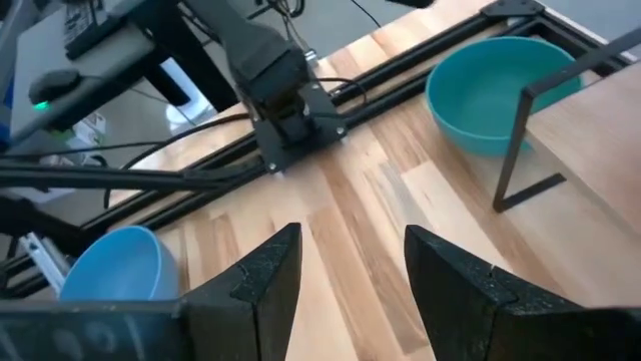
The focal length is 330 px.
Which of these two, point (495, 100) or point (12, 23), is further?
point (12, 23)

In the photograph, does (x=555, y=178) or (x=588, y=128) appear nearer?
(x=588, y=128)

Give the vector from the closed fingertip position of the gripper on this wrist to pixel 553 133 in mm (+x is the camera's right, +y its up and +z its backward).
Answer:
(146, 52, -111)

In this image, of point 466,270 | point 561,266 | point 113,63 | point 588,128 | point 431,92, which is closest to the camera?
point 466,270

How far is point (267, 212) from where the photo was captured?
0.454 meters

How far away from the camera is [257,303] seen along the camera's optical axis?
0.060m

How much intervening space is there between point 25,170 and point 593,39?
69.1cm

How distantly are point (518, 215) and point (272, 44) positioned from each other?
33.0 centimetres

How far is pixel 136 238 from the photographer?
17.03 inches

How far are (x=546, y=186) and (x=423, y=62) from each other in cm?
25.3

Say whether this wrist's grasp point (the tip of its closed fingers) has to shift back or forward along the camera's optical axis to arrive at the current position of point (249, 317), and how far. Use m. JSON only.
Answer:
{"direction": "back", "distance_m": 0.053}

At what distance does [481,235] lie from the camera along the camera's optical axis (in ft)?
1.140

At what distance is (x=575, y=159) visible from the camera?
207 mm

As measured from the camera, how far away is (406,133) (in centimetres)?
44.8

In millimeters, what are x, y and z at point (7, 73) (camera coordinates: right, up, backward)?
(-1475, 506, -1495)

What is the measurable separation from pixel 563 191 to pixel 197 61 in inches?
29.98

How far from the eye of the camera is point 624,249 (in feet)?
0.985

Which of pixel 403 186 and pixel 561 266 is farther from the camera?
pixel 403 186

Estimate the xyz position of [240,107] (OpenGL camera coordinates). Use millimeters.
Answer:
(-151, 135, -583)

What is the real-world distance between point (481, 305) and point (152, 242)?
0.445 meters

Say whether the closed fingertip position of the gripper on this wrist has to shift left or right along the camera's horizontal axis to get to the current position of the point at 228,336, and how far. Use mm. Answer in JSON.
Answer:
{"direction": "left", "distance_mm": 25}

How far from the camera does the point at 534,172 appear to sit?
0.364 m

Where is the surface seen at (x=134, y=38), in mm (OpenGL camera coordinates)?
(-427, 323, -721)

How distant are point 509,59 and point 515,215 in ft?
0.616

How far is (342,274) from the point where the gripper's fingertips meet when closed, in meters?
0.278

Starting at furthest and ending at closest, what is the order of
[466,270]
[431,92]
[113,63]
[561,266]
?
[113,63]
[431,92]
[561,266]
[466,270]

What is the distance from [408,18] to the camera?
1.845 feet
